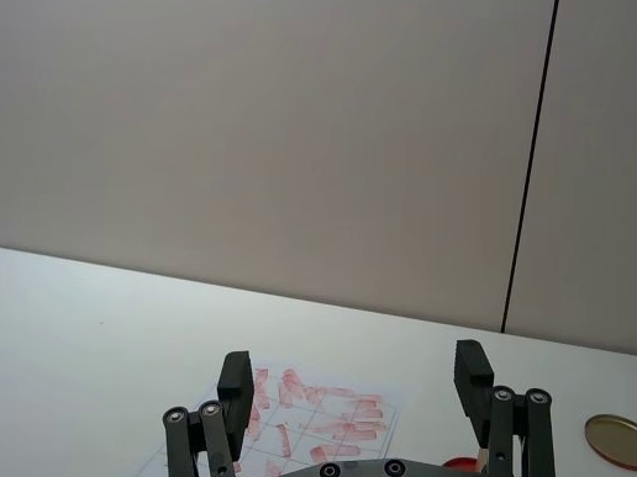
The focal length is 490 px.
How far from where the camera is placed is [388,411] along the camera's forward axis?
517 mm

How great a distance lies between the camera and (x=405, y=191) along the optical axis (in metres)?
0.616

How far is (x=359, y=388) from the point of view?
0.547 meters

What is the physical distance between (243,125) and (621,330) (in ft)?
1.818

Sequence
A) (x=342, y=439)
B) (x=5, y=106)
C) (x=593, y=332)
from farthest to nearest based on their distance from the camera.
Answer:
(x=5, y=106) > (x=593, y=332) > (x=342, y=439)

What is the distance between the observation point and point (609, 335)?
1.945ft

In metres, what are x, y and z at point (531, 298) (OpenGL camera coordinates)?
(0.273, -0.078, -0.608)

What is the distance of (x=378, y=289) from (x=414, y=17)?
0.346 meters

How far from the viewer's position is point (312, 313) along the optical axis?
0.666m

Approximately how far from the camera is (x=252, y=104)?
641 mm

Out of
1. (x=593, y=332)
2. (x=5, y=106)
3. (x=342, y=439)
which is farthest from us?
(x=5, y=106)

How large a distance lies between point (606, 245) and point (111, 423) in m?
0.587

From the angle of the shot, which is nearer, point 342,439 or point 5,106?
point 342,439

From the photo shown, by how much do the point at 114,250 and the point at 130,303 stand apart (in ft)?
0.441

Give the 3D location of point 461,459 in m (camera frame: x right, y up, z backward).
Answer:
(0.138, -0.215, -0.463)

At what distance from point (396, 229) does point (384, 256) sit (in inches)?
1.64

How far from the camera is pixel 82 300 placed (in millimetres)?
681

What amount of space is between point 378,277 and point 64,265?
1.562 ft

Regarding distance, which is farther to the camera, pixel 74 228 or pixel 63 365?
pixel 74 228

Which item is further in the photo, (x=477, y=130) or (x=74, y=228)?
(x=74, y=228)

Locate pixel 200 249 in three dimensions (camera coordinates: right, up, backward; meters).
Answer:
(-0.174, -0.016, -0.729)

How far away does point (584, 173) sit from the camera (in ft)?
1.802

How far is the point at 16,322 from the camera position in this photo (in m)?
0.636
